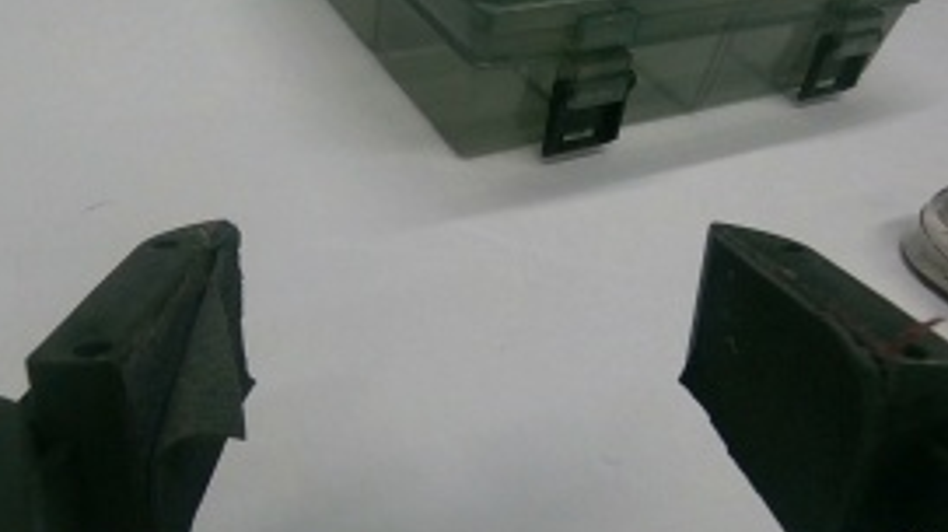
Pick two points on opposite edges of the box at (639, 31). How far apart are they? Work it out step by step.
Real size ≈ 19.0 cm
Edges: (358, 31), (886, 31)
Apparent size = 886 - 358 = 528 px
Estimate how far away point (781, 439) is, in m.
0.092
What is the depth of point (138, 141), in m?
0.215
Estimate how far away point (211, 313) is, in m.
0.097
